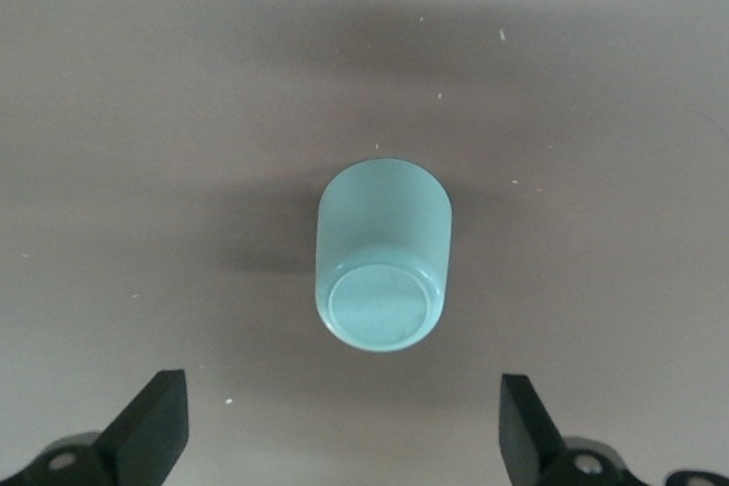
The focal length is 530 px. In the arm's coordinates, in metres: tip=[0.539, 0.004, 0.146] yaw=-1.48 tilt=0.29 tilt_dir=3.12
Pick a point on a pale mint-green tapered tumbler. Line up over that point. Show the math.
Pale mint-green tapered tumbler: pixel (385, 210)
Spot straight below the gripper: (360, 278)
Offset right in the picture ≈ 0.009 m
Offset up in the picture ≈ 0.015 m
Picture right, in the arm's axes = (cos(yaw), sin(yaw)) = (cos(-1.48), sin(-1.48)) = (0.091, -0.996)
Picture up, in the arm's axes = (-sin(yaw), cos(yaw)) = (0.996, 0.091)
Move = offset right × picture right + offset up × picture up = 0.009 × (0.091, -0.996) + 0.015 × (0.996, 0.091) = (0.016, -0.008) m
New position = tip + move = (0.539, 0.004) + (0.016, -0.008) = (0.555, -0.004) m
Length of the move = √(0.016² + (-0.008)²) = 0.018 m
Lined up before the move (within 0.02 m)? 0.018 < 0.02, so yes
